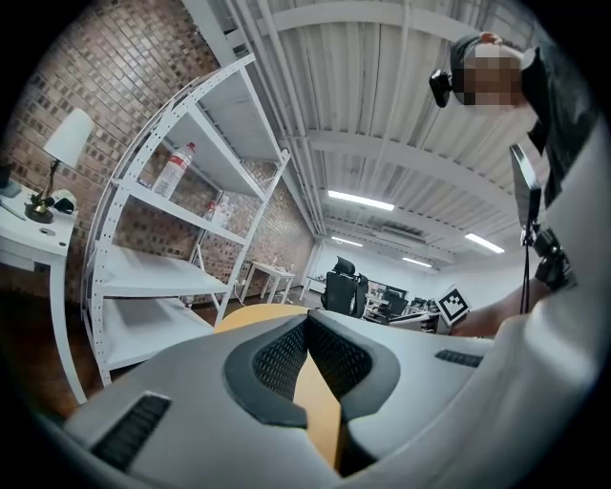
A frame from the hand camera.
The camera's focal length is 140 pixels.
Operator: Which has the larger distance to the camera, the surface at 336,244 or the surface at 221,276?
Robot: The surface at 336,244
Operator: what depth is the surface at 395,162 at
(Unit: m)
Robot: Around 1.55m
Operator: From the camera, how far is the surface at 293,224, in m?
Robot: Around 3.43m
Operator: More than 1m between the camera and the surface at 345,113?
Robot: Yes
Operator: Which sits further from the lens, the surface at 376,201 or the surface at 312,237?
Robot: The surface at 312,237
